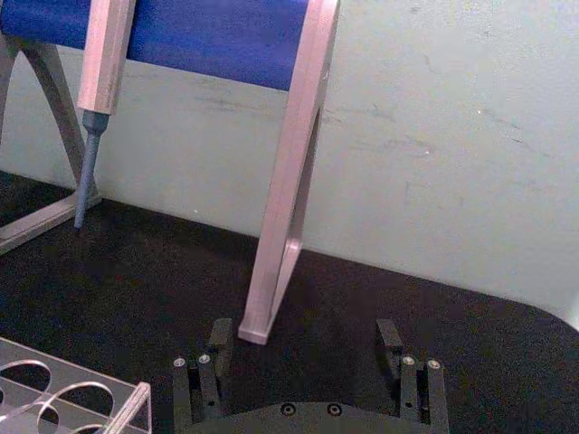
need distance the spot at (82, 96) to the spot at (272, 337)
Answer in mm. Best guess: 249 mm.
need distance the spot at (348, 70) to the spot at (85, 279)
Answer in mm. Best guess: 338 mm.
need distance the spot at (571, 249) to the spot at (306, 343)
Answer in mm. Best guess: 329 mm.
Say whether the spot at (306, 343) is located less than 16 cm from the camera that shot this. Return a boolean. False
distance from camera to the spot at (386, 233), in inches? The depth is 17.3 in.
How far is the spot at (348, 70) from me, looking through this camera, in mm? I'd estimate 372 mm.
